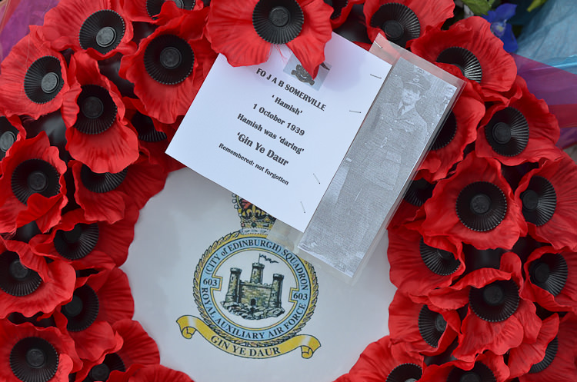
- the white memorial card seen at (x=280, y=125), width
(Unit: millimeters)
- 104 mm
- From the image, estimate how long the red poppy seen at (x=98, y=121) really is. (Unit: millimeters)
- 74 mm
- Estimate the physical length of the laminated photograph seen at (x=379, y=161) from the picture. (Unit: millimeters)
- 132 mm
